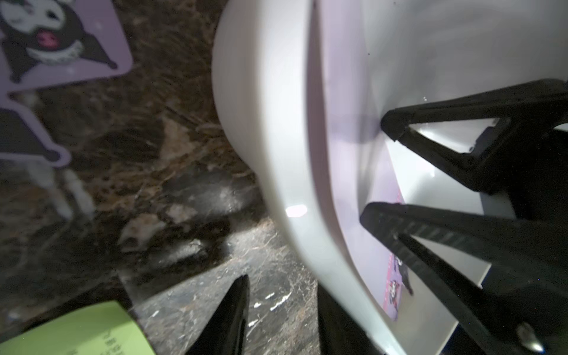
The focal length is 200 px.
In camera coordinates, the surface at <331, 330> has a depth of 0.070 metres.
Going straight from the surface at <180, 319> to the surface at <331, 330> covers 0.076 metres.
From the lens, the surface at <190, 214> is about 0.088 metres away.
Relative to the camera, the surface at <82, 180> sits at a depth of 0.065 metres.
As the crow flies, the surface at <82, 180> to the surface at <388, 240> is 0.113 metres.
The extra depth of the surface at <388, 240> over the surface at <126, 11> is 0.022 metres.
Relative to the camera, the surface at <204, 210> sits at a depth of 0.090 metres.
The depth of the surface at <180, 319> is 0.099 metres.
